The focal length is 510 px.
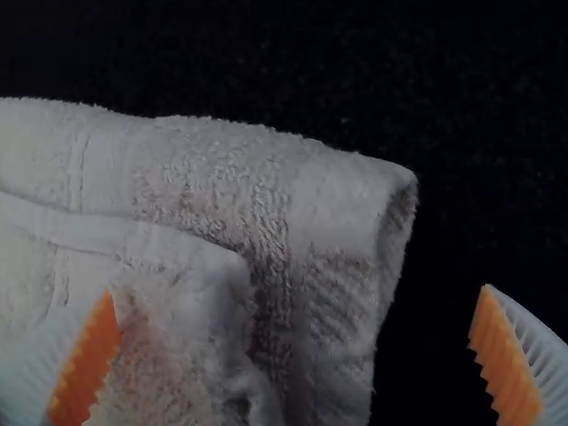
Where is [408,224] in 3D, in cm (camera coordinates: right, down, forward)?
(2.9, 0.3, 11.7)

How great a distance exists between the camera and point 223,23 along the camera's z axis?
0.155 meters

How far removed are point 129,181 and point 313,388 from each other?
0.218 feet

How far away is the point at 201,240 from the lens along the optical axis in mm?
106

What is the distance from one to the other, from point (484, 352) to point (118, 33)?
162 mm

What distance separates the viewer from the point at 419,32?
0.132m

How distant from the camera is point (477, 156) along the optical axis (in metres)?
0.121

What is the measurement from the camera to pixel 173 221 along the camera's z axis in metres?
0.115

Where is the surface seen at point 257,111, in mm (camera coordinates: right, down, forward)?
(-8, -29, 144)

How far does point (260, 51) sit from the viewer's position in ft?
0.485

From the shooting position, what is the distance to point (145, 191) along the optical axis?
0.392 feet

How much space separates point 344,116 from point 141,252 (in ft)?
0.211

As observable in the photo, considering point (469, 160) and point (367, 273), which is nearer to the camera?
point (367, 273)

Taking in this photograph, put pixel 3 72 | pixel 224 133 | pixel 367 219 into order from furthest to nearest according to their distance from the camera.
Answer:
1. pixel 3 72
2. pixel 224 133
3. pixel 367 219

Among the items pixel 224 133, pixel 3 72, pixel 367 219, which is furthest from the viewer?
pixel 3 72

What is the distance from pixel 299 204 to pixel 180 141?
0.037 m

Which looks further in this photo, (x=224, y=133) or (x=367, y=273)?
(x=224, y=133)

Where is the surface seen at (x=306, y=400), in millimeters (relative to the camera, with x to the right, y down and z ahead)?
(5, 40, 103)

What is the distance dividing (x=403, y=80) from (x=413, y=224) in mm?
40

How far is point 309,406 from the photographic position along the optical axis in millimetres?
103

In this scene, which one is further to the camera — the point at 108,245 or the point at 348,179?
the point at 108,245

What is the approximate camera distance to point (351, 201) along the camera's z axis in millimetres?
96

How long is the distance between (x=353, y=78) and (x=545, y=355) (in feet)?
0.292
